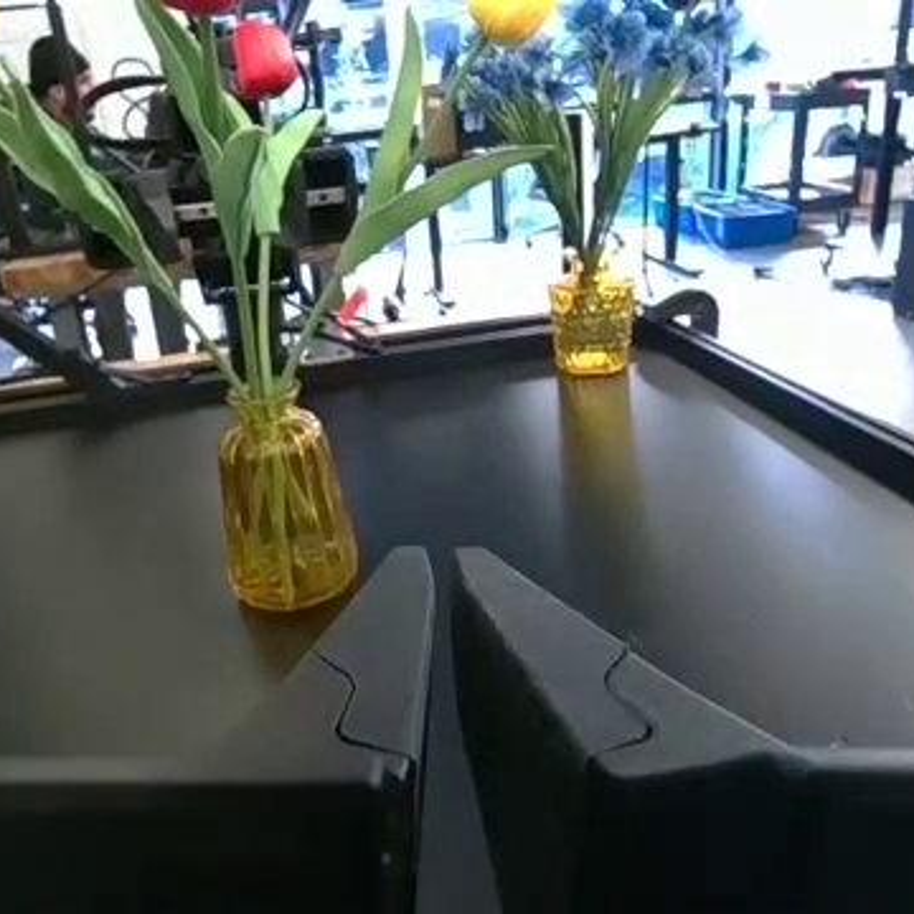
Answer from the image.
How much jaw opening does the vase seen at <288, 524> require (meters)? 0.055 m.
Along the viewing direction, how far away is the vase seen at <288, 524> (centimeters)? 39.5 cm.
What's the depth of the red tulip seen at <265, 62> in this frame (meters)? 0.441 m.
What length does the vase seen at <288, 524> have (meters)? 0.107 m.
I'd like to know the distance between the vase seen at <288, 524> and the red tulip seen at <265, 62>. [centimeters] 24.9 cm.
